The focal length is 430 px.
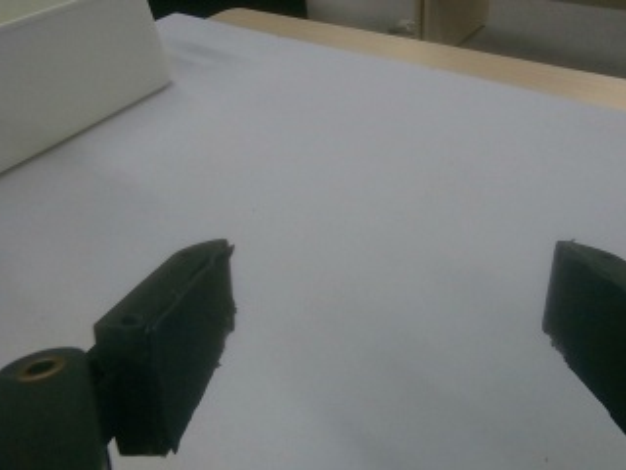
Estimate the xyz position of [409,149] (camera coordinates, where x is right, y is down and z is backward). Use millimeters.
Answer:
(73, -64, -313)

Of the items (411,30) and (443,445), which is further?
(411,30)

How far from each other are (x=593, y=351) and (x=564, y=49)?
215.5 centimetres

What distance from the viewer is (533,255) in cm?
23.0

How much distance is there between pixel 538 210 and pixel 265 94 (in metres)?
0.26

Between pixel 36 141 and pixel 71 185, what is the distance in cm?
6.3

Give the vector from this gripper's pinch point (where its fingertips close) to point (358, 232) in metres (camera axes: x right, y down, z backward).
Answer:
(0.010, -0.008, -0.152)

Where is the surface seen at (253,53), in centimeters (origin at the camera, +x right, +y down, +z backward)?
(-6.4, -19.7, -47.0)

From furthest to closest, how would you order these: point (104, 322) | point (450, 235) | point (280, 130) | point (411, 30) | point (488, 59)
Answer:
point (411, 30)
point (488, 59)
point (280, 130)
point (450, 235)
point (104, 322)

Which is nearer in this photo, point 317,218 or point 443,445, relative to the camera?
point 443,445

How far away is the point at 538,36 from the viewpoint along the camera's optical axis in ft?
6.18

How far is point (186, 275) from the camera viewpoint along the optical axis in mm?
82

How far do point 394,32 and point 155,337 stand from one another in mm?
2349

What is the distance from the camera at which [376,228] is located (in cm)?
26.3

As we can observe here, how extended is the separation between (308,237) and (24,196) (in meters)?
0.23

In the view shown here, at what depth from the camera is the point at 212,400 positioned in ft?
0.67

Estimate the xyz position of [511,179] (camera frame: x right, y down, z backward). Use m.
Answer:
(0.134, -0.038, -0.276)

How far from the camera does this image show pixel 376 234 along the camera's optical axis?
0.26 metres

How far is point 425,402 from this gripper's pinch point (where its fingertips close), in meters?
0.10

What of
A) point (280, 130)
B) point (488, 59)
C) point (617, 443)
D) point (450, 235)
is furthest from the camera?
point (488, 59)

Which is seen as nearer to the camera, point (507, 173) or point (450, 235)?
point (450, 235)

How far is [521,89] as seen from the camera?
35.1cm

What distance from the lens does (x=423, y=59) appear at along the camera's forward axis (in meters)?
0.46

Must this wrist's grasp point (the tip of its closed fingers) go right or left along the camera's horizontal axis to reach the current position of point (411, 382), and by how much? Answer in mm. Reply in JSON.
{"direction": "right", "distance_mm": 27}

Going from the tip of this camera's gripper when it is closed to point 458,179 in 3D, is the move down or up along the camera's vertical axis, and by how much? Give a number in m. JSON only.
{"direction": "up", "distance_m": 0.045}

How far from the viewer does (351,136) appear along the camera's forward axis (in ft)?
1.11

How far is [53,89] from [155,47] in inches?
3.79
